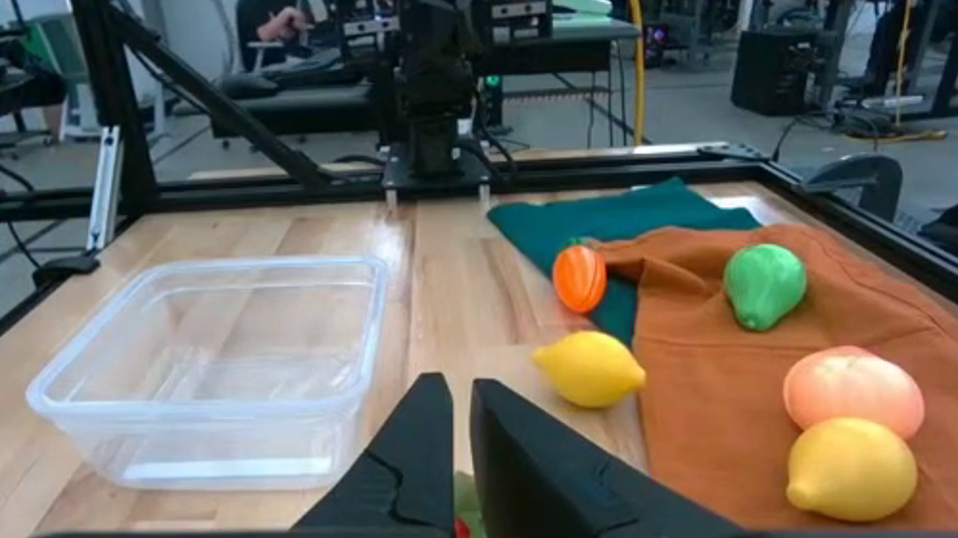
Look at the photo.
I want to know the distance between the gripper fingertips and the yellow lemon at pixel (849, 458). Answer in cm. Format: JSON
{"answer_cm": 24.9}
